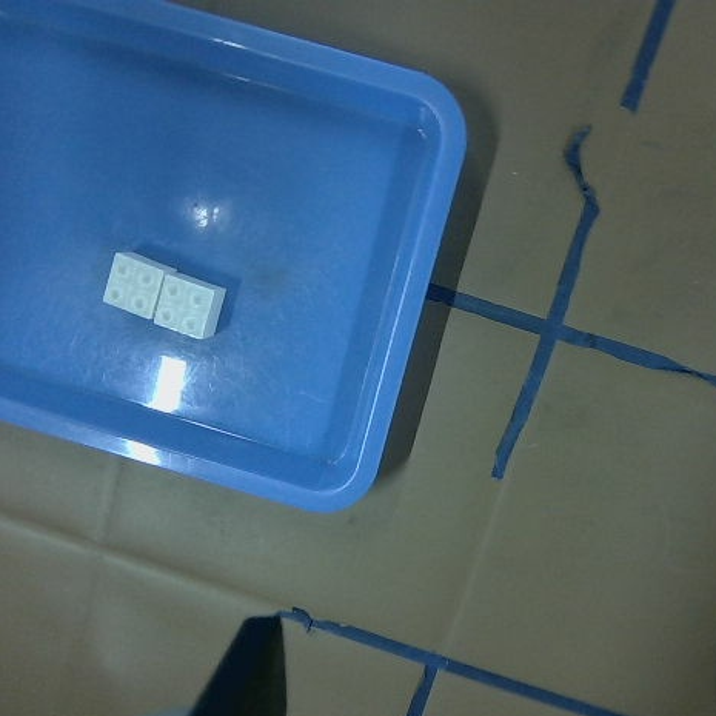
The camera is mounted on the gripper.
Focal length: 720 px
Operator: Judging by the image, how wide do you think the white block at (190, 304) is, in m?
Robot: 0.036 metres
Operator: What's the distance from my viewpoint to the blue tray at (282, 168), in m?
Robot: 0.439 metres
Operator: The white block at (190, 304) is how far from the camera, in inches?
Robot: 17.3 inches
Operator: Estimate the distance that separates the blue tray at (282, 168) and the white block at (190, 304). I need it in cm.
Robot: 10.1 centimetres
